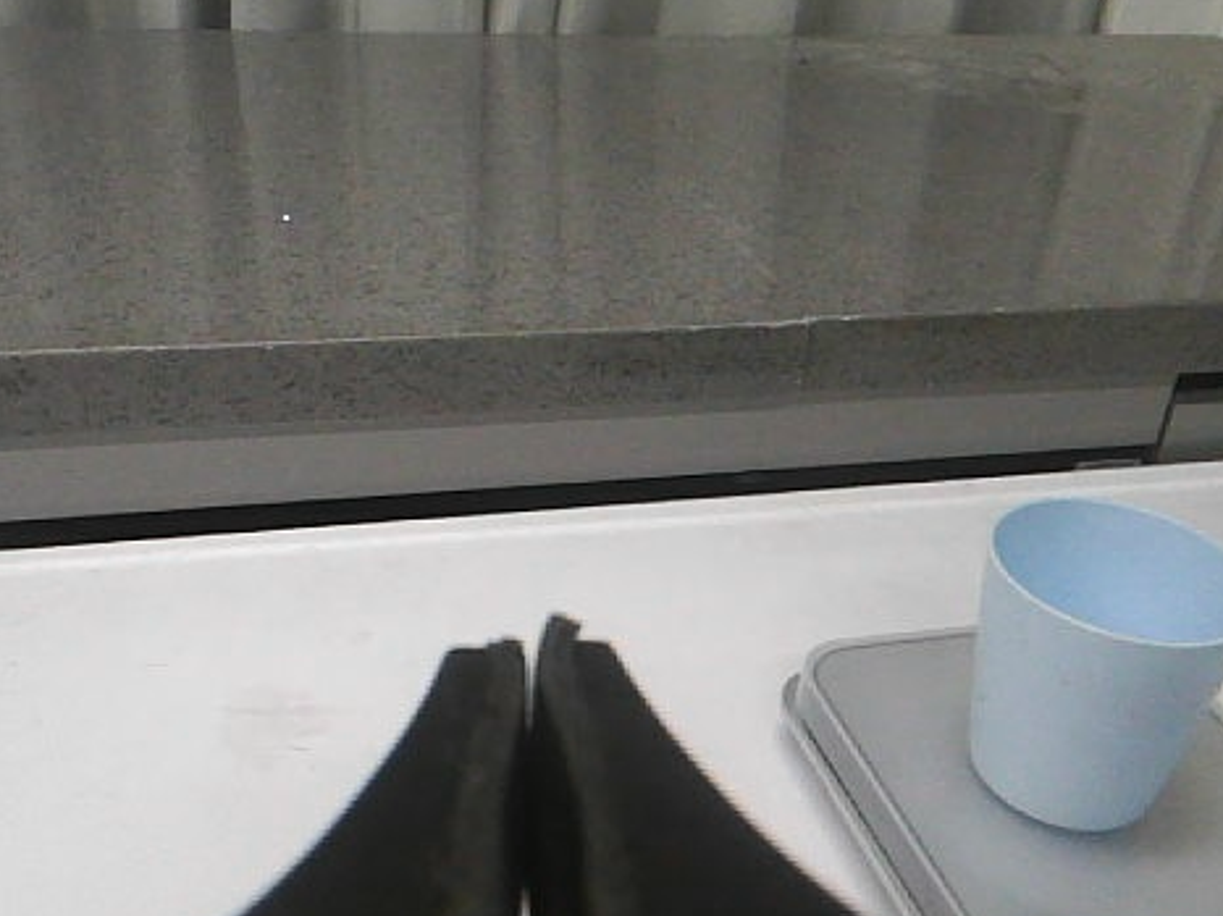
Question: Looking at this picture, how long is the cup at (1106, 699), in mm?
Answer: About 99 mm

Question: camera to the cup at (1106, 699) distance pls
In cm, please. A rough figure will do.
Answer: About 37 cm

